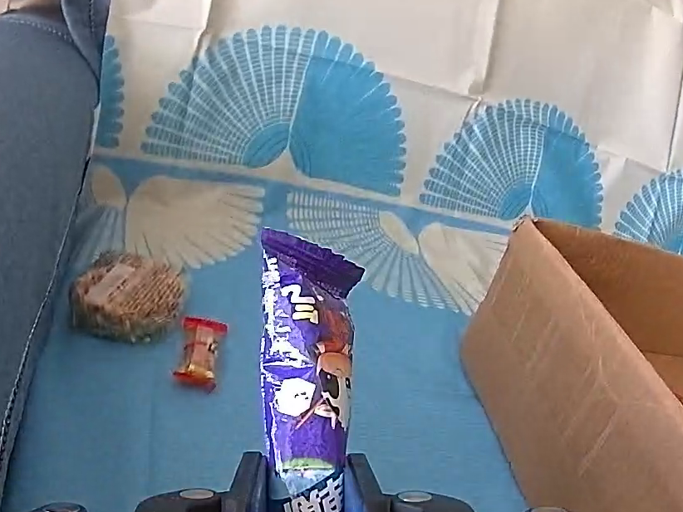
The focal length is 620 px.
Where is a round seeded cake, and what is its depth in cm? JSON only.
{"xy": [126, 295], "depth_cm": 41.5}
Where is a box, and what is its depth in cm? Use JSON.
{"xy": [592, 343], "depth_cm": 33.1}
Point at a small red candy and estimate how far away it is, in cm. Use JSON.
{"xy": [202, 349], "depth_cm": 40.6}
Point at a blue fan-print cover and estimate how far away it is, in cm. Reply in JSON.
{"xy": [410, 396], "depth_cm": 44.2}
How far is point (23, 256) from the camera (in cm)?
29.5
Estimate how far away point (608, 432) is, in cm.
30.4
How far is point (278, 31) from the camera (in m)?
0.577
